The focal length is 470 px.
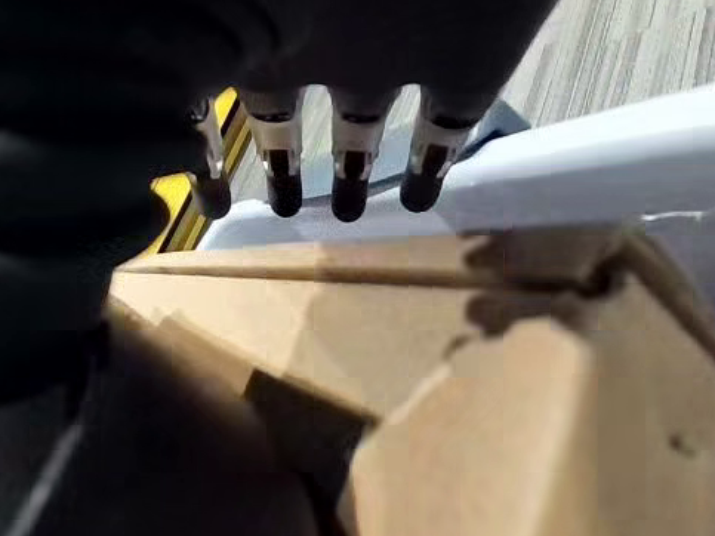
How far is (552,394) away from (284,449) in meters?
0.05

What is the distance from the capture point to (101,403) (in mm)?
75

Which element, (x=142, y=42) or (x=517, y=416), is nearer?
(x=142, y=42)

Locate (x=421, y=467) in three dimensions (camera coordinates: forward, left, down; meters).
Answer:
(0.083, -0.011, 0.034)

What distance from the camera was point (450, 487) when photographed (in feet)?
0.26

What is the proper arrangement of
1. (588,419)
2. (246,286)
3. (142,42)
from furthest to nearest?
1. (246,286)
2. (588,419)
3. (142,42)

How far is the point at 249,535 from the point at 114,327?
1.62 inches

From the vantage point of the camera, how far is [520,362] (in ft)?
0.28

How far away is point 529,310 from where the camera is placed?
0.298 feet

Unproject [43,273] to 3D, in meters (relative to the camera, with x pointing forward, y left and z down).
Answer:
(0.056, 0.040, 0.001)

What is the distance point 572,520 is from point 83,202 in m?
0.08

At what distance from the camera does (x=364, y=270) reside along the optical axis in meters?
0.11

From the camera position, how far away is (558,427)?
0.08 metres

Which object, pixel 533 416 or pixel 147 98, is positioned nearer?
pixel 147 98

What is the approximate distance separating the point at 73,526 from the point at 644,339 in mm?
98

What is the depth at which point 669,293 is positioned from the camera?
0.10 meters

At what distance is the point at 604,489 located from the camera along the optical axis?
78 millimetres

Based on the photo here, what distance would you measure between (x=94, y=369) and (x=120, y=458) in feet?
0.05

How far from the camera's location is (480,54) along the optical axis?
0.10 meters

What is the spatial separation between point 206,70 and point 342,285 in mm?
57

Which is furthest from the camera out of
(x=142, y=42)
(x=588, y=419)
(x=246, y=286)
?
(x=246, y=286)

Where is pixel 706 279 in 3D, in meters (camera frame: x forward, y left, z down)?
(0.150, -0.098, 0.003)

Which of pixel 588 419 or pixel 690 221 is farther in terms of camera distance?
pixel 690 221
